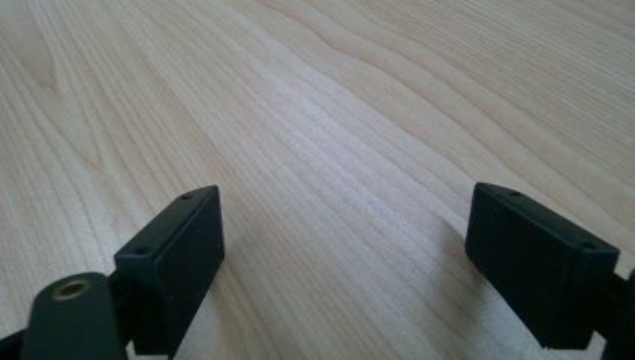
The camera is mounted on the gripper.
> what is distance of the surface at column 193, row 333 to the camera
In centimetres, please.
The camera is 9.1 centimetres from the surface at column 193, row 333.
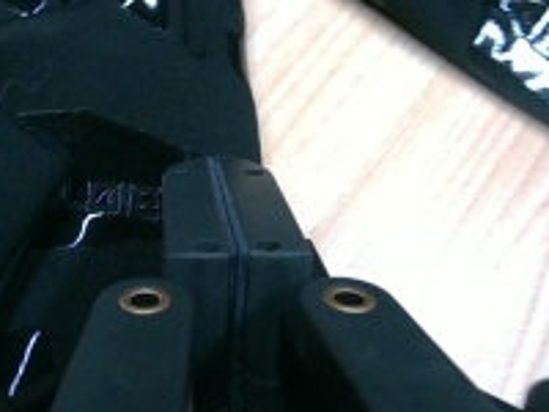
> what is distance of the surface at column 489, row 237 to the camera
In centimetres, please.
The camera is 13.5 centimetres from the surface at column 489, row 237.
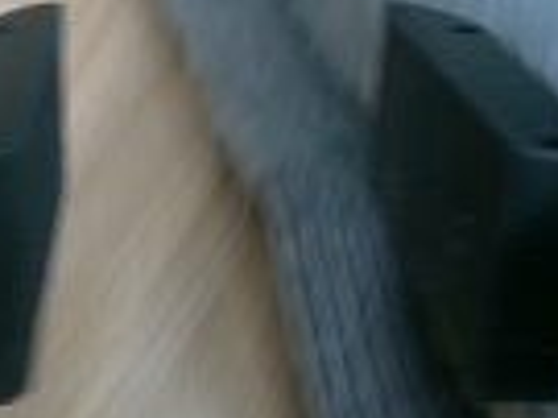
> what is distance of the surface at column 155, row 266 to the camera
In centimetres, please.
The camera is 16.1 centimetres from the surface at column 155, row 266.
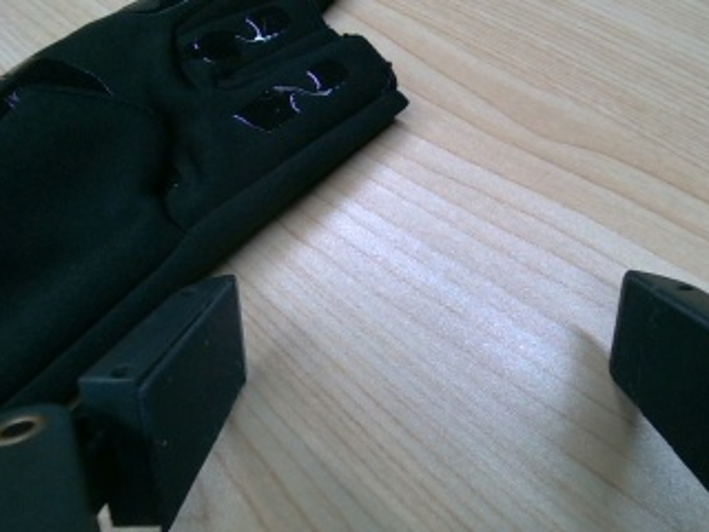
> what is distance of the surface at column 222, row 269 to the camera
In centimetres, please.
The camera is 11.8 centimetres from the surface at column 222, row 269.
